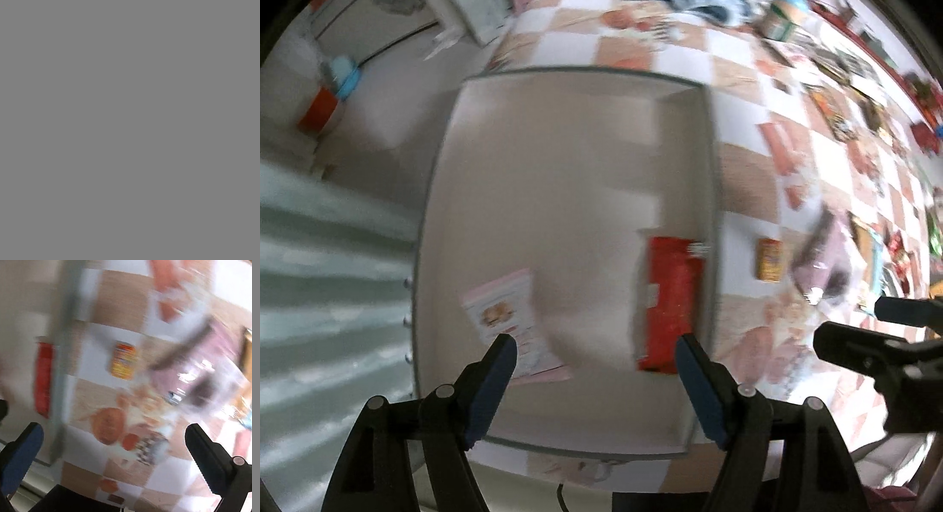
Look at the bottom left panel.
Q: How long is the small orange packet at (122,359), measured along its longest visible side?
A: 3.1 cm.
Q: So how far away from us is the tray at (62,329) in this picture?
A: 15.7 cm.
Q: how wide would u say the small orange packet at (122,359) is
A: 2.1 cm.
